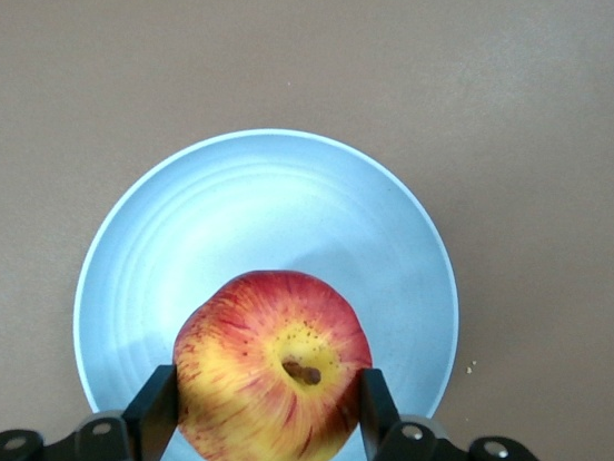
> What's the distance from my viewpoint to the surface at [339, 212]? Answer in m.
Roughly 0.246 m from the viewpoint.
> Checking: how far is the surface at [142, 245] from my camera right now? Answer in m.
About 0.231 m.
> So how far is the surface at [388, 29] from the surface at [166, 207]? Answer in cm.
About 17.2 cm apart.
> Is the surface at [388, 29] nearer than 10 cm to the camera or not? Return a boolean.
False
